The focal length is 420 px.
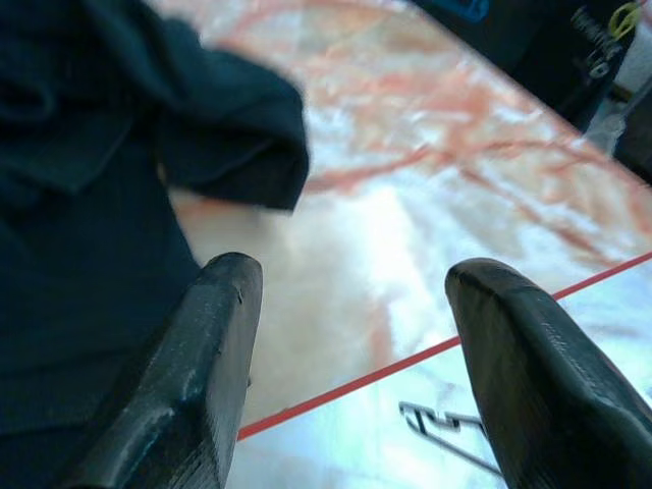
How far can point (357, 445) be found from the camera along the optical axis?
153 millimetres

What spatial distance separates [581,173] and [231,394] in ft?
1.109

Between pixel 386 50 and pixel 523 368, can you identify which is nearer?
pixel 523 368

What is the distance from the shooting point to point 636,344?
0.715 feet

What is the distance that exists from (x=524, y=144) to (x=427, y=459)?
266mm

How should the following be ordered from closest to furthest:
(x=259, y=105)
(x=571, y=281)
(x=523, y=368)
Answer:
(x=523, y=368) → (x=259, y=105) → (x=571, y=281)

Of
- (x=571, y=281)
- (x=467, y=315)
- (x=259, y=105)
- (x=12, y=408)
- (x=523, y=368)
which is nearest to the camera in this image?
(x=523, y=368)

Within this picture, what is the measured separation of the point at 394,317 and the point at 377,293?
14mm

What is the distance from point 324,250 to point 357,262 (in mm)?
18

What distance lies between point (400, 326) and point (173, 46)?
6.75 inches

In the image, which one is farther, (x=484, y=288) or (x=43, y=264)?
(x=43, y=264)

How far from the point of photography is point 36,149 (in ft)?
0.658

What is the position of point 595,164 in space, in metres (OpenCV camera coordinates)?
(0.216, -0.065, 0.333)

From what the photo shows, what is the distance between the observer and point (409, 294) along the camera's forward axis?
0.206 meters

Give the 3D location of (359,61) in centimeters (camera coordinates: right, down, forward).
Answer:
(2.6, -16.3, 36.8)

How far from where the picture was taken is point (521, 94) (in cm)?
39.3

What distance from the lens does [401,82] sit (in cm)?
35.9

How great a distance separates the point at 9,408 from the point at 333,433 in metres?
0.110

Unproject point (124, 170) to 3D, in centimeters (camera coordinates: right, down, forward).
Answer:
(-10.6, -3.8, 21.4)

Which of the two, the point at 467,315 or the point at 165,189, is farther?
the point at 165,189

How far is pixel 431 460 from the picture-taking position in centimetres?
15.8

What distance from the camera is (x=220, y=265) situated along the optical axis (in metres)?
0.086

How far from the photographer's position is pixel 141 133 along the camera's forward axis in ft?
0.746
